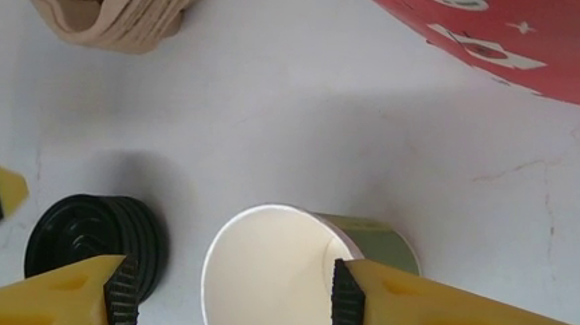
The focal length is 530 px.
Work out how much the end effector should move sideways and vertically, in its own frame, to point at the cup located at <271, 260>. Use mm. 21 millimeters to the right, then 139 millimeters down
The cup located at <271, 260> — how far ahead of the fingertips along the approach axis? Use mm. about 148 millimeters
